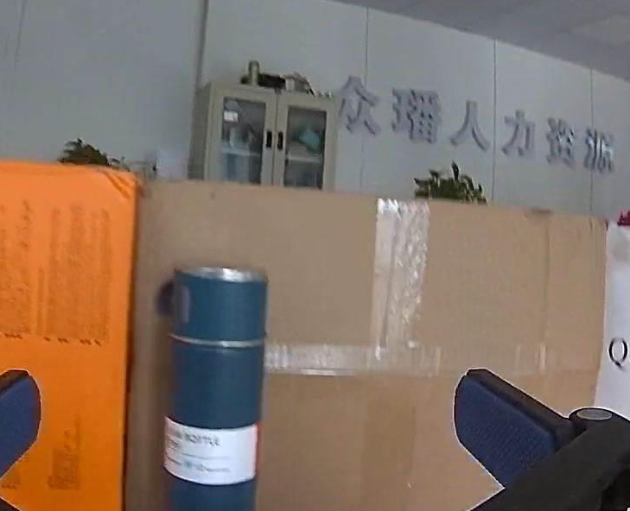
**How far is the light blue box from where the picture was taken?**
No light blue box visible

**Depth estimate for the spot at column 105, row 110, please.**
152.3 inches

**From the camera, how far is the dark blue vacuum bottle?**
16.3 inches

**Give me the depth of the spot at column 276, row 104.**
153.6 inches

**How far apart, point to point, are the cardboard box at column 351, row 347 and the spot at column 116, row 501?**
8.8 inches

